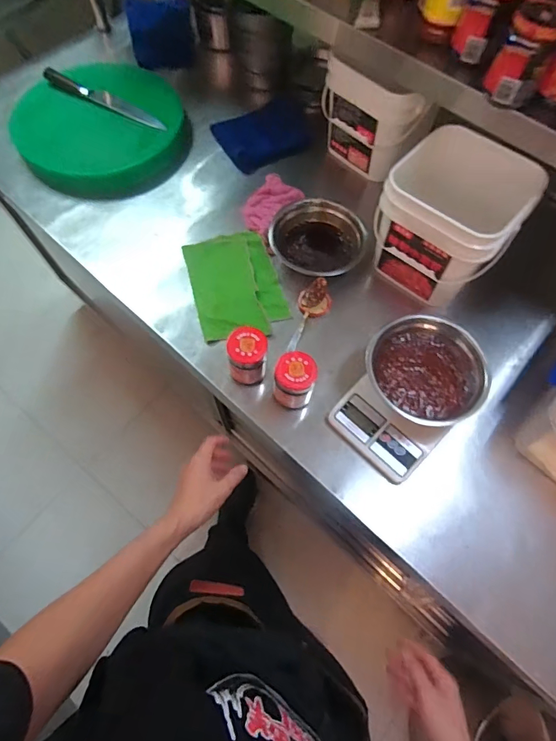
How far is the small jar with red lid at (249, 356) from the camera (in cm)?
67.8
